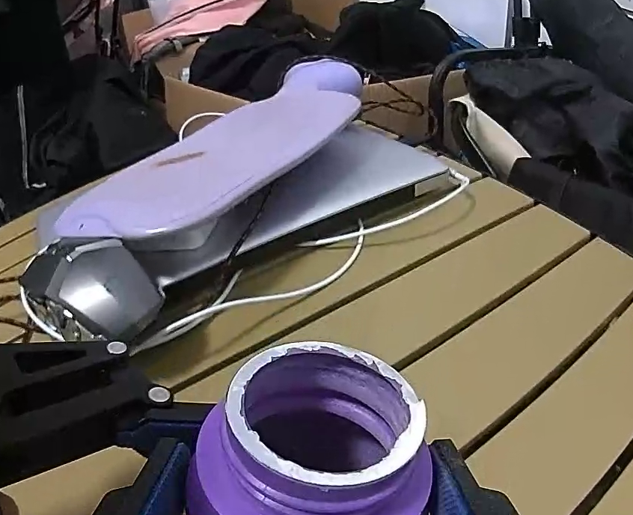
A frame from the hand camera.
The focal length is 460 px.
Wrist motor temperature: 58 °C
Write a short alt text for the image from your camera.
A gripper holds an open purple container over a cluttered slatted table.
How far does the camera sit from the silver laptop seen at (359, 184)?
roughly 34 cm
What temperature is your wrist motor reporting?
58 °C
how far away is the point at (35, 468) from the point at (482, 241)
roughly 30 cm
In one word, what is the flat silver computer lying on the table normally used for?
Computing
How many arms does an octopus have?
An octopus has eight arms.
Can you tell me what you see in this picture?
A purple container with a white rim is held in a gripper above a slatted tan table, where a pale purple paddle-shaped object lies on a silver laptop among cables, with dark bags and boxes behind.
